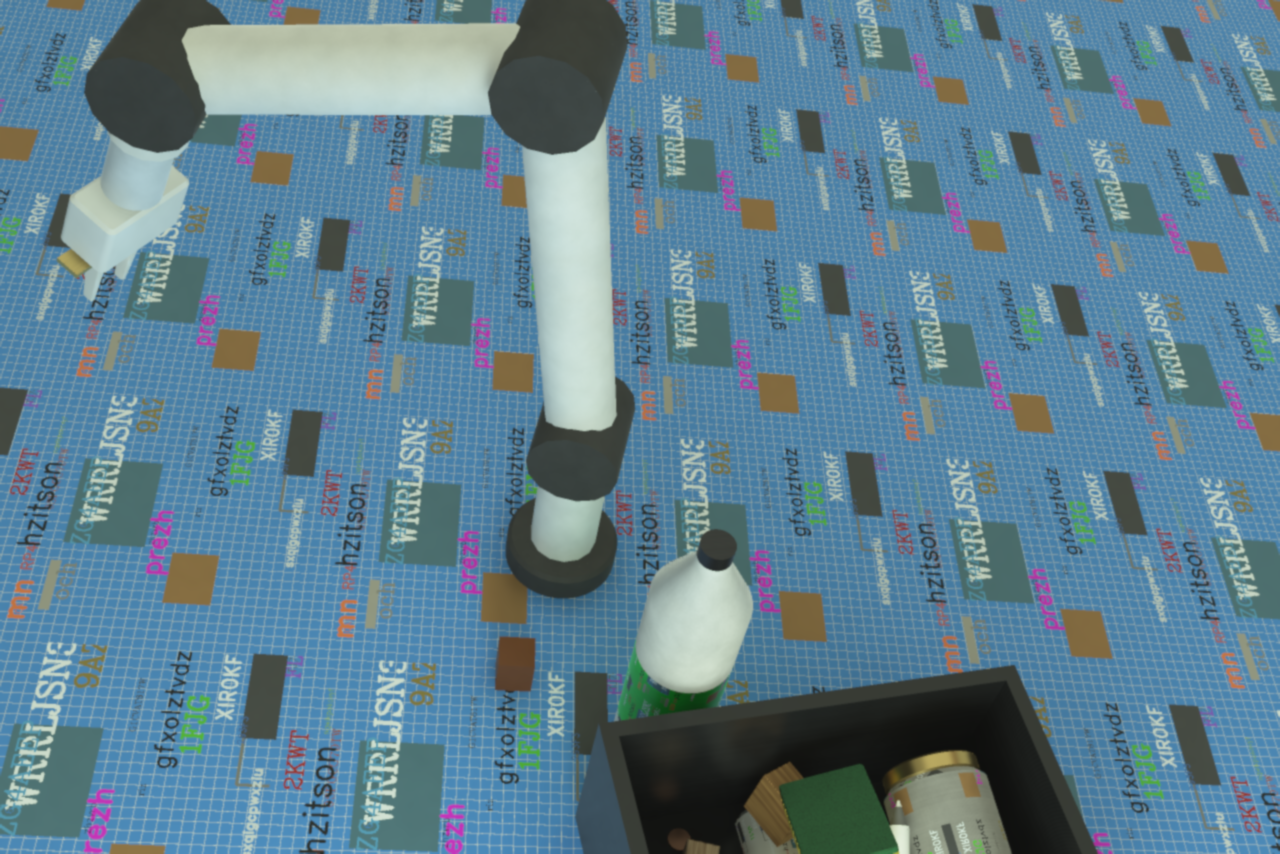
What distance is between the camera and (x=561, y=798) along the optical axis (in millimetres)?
1398

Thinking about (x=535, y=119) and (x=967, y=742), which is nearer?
(x=535, y=119)

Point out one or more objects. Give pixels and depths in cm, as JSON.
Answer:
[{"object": "jar", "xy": [946, 804], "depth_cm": 125.9}, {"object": "bottle", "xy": [688, 632], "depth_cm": 124.7}]

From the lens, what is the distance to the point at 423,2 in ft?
7.040

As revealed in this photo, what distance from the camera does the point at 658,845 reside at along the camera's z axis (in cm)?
137.9

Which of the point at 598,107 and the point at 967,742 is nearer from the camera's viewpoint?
the point at 598,107

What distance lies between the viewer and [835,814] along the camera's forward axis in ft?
4.092

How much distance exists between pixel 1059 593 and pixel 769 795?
48.0cm

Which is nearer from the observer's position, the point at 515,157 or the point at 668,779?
the point at 668,779

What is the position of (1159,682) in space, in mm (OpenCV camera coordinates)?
(534, 263, 1580)

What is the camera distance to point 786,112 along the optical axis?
2.105m

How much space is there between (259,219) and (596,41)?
83.7 cm

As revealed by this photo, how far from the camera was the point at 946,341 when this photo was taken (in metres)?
1.860

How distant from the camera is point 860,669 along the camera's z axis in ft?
5.040

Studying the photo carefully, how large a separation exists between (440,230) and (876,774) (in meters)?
0.839

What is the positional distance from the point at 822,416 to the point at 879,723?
481 millimetres

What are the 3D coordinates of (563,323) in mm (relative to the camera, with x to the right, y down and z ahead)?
(-64, -86, 1276)

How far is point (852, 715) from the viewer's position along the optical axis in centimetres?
132.9
